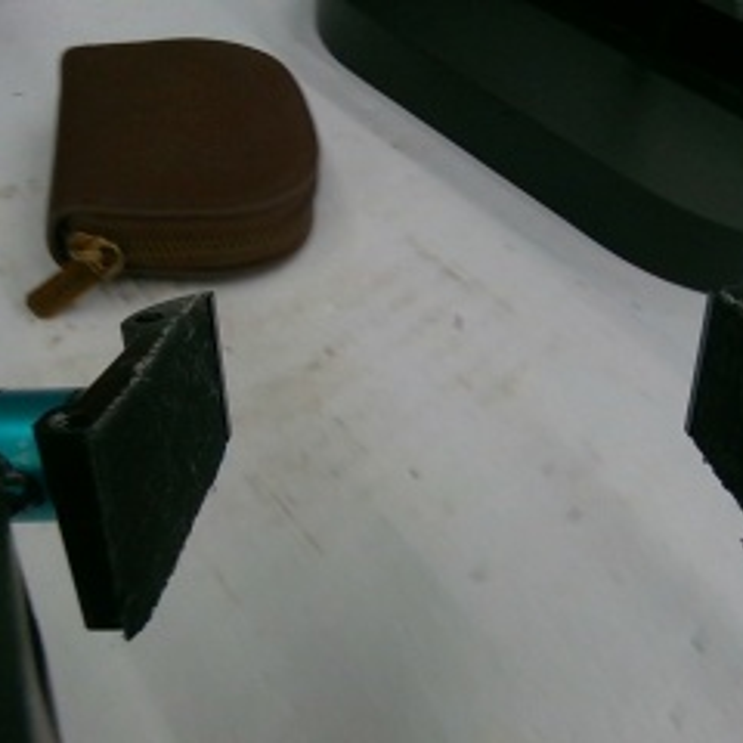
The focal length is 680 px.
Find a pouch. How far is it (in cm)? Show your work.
Position in the image: (174, 147)
Opposite edges: (54, 176), (314, 176)
Size in pixels = 314 - 54 = 260 px
True size ≈ 7.7 cm
Depth = focal length * true size / size in pixels = 680 * 7.7 / 260 = 20.1 cm
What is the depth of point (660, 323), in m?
0.23
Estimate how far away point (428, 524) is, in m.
0.18
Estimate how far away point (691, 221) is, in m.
0.23
